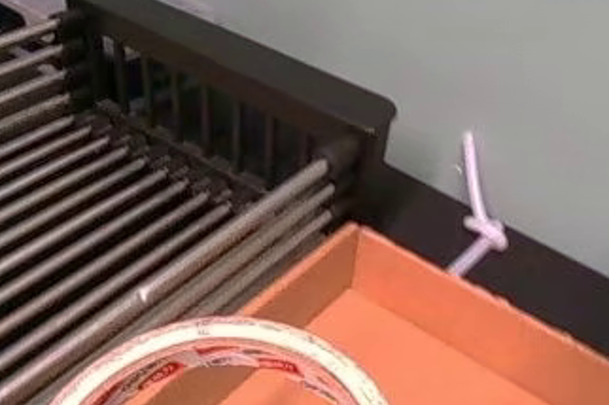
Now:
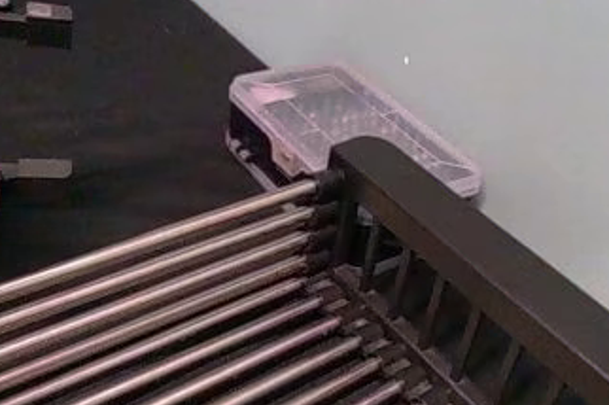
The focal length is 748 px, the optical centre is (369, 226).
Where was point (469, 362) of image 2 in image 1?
[216, 144]
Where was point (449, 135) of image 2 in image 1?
out of view
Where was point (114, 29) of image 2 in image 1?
out of view
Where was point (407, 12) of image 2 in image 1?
out of view
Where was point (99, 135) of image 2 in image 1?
out of view
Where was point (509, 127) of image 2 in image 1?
out of view
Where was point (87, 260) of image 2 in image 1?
out of view
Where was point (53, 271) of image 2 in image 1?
out of view
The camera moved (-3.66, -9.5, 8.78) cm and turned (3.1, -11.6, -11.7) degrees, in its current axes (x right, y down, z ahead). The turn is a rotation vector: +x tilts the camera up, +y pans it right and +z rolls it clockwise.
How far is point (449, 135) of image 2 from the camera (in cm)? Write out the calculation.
Match in image 1: out of view, so can't triangulate
Estimated depth ≈ 46.0 cm
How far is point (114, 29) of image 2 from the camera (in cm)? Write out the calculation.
Match in image 1: out of view, so can't triangulate
Estimated depth ≈ 63.3 cm
